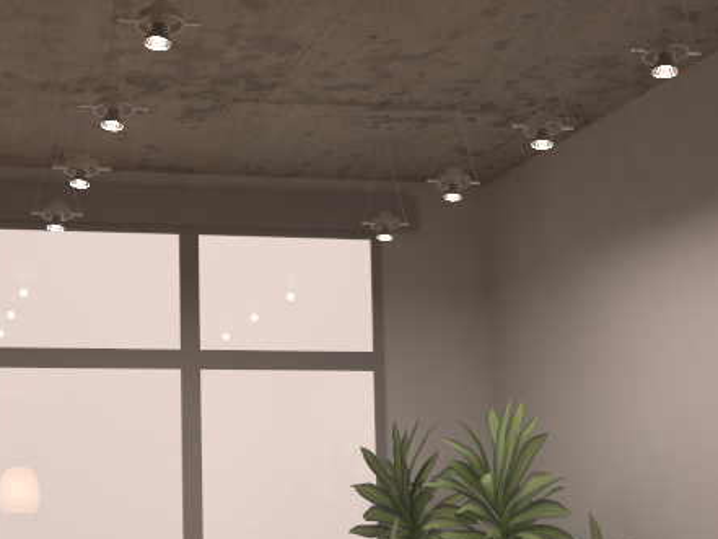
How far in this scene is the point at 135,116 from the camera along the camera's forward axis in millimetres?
6320

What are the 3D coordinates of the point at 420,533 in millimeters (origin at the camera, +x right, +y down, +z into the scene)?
(300, 1282, 6990)

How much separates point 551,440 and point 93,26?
123 inches

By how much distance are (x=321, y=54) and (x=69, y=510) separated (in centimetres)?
266

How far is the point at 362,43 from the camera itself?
553 cm

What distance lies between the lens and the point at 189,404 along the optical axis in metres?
7.13

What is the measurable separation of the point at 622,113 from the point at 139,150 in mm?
2213

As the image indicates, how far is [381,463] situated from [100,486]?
57.7 inches

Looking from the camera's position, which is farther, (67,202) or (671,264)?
(67,202)

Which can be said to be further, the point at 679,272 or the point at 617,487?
the point at 617,487

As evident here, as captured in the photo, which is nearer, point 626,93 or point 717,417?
point 717,417

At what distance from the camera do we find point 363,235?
7592 mm

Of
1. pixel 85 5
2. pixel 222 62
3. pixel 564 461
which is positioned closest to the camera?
pixel 85 5

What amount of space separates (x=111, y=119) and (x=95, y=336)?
99.2 inches

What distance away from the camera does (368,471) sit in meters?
7.38

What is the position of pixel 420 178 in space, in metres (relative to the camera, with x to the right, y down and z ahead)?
(0.31, -0.47, 7.67)

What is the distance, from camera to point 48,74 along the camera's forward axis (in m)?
5.69

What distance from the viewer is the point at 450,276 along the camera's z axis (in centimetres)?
772

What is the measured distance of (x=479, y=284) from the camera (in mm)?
7763

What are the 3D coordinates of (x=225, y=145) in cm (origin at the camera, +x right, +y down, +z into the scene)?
(-64, -58, 686)

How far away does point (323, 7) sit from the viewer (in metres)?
5.13

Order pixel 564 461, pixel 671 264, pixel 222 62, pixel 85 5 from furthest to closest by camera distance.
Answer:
pixel 564 461 → pixel 671 264 → pixel 222 62 → pixel 85 5

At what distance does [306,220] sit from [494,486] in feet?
7.08
